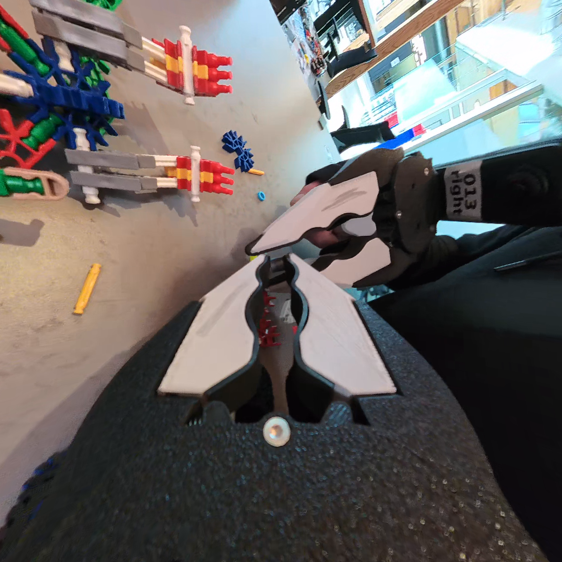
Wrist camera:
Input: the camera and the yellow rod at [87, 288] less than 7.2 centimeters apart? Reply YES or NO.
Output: NO
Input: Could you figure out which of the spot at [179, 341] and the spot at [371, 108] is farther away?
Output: the spot at [371, 108]
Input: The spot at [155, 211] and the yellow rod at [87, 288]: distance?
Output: roughly 6.5 centimeters
